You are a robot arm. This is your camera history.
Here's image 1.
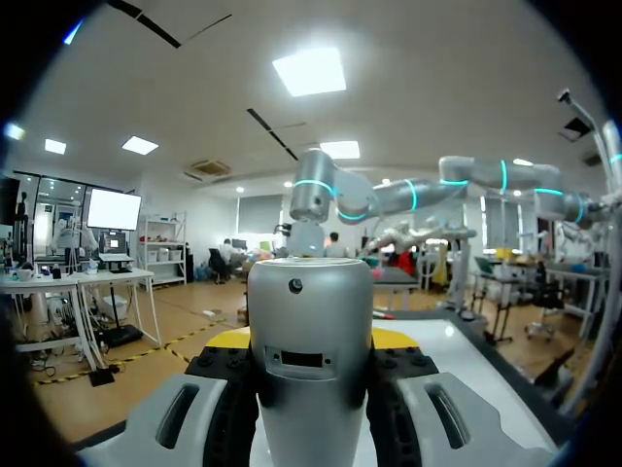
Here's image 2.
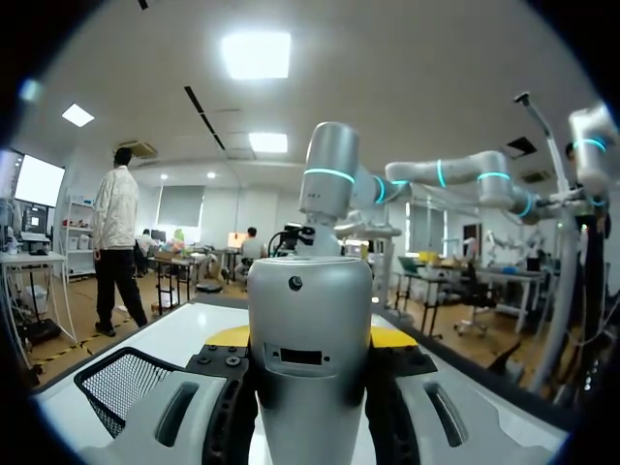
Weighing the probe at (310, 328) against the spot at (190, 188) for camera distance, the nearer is the probe at (310, 328).
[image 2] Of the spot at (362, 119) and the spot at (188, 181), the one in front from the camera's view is the spot at (362, 119).
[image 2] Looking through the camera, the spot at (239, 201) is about 4.67 m away.
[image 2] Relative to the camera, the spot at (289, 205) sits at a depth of 4.99 m.
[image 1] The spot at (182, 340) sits 1.63 m from the camera.
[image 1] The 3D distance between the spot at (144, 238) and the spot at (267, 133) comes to 3.22 m.
